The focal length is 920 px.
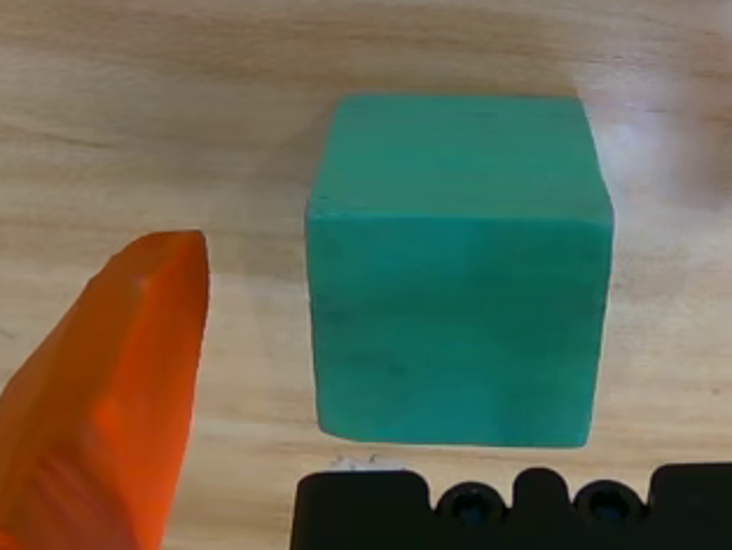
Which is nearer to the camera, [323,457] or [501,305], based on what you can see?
[501,305]

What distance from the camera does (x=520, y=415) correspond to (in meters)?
0.13

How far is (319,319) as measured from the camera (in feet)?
0.42

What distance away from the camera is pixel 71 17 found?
0.491 feet

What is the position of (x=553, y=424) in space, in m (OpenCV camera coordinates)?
(0.027, 0.022, 0.134)

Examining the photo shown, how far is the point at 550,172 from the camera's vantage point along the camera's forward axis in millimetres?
127

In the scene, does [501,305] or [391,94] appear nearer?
[501,305]

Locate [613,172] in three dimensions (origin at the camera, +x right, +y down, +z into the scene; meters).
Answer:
(0.043, -0.018, 0.155)

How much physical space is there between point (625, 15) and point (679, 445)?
9.3cm

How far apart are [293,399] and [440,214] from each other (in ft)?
0.27

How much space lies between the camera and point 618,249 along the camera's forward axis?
0.537 ft

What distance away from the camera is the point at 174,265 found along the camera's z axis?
12.6 cm

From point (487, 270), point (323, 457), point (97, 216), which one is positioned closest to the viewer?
point (487, 270)

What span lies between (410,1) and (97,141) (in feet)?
0.20

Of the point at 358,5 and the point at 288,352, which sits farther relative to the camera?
the point at 288,352

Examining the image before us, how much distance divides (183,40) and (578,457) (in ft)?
0.38

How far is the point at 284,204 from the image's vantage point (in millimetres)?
165

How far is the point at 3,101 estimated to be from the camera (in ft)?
0.52

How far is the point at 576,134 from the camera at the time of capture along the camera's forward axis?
137mm

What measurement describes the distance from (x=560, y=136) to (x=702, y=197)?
36 mm

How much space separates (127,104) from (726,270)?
0.11 meters

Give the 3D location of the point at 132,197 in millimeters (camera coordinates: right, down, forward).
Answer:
(-42, -14, 167)

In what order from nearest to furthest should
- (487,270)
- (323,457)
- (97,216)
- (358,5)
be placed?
(487,270), (358,5), (97,216), (323,457)
